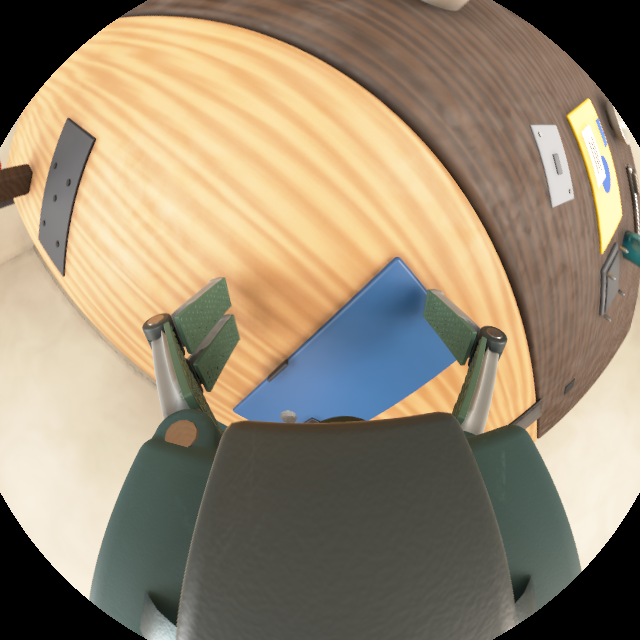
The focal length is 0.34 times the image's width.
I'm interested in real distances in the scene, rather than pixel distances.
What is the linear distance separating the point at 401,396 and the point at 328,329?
0.14m

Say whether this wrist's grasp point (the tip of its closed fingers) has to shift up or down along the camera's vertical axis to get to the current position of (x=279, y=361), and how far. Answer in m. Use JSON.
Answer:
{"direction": "down", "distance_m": 0.056}

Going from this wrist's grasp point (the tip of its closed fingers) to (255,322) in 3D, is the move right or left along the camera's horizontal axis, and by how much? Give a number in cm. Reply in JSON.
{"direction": "left", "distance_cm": 7.0}

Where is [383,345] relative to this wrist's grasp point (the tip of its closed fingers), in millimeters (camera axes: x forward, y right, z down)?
(33, 55, 37)

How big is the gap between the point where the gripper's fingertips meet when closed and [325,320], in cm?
3.2

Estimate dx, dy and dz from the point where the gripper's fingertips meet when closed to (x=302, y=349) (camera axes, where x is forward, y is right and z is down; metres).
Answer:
(0.037, -0.025, 0.040)

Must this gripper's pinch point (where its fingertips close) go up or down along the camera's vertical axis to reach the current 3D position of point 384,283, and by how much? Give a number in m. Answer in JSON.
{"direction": "up", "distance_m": 0.019}

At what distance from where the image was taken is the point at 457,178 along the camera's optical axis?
0.453 ft

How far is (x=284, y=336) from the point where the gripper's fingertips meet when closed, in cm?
6.4

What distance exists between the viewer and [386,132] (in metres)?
0.12

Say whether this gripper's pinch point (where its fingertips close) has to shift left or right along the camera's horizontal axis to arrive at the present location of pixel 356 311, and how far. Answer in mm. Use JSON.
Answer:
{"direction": "right", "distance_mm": 25}

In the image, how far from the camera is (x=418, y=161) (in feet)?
0.43

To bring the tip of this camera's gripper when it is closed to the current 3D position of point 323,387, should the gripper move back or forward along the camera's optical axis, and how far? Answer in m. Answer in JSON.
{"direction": "forward", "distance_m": 0.063}

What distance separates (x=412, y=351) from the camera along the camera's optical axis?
0.21 m

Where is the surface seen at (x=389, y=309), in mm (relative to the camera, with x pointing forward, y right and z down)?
(189, 62, -9)

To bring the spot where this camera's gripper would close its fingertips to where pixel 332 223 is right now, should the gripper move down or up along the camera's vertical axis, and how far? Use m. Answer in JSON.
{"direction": "up", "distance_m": 0.064}

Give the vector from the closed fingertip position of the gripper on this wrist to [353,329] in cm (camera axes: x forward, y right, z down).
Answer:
(2.4, 2.3, 2.0)

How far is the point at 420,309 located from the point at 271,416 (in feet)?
0.74

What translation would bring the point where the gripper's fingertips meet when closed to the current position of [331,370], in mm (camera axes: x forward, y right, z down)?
(50, 5, 64)

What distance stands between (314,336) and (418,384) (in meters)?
0.14
